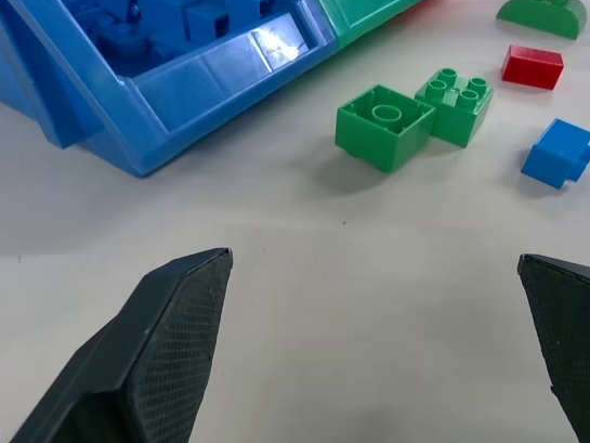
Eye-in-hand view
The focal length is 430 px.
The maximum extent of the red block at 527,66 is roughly 0.033 m.
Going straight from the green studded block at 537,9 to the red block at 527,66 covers 0.100 m.
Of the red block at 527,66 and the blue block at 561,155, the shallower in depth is the blue block.
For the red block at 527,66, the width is 0.021 m.
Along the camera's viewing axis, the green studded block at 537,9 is 0.314 m out.
